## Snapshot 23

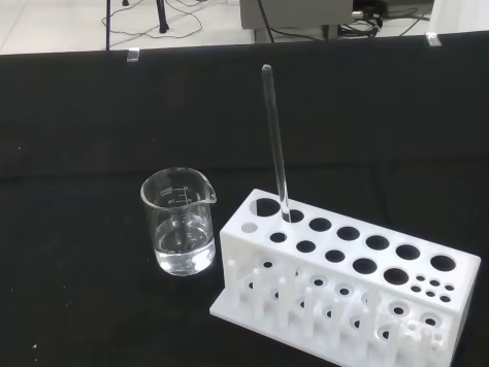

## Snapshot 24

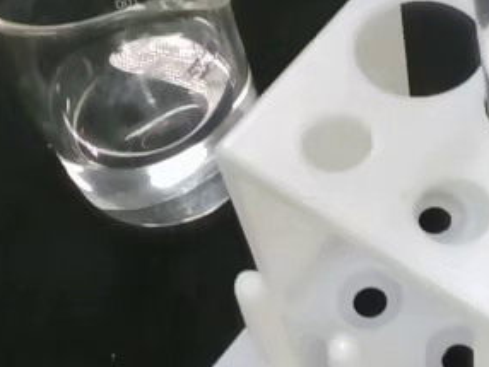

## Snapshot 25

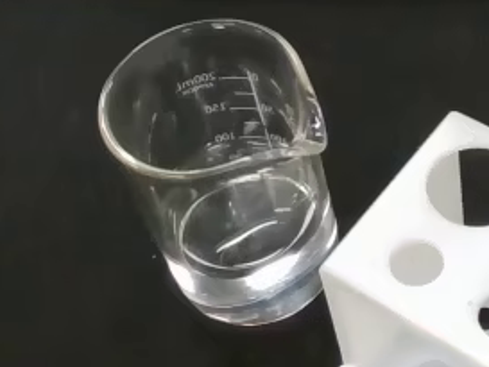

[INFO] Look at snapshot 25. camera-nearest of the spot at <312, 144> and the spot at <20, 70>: The spot at <312, 144>.
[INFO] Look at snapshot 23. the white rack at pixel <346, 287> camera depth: 0.552 m.
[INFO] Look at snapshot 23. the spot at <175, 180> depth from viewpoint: 0.664 m.
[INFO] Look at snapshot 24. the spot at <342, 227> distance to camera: 0.219 m.
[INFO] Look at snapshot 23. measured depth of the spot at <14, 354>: 0.609 m.
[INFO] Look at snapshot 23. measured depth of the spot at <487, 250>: 0.679 m.
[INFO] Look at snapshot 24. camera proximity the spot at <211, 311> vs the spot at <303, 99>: The spot at <303, 99>.
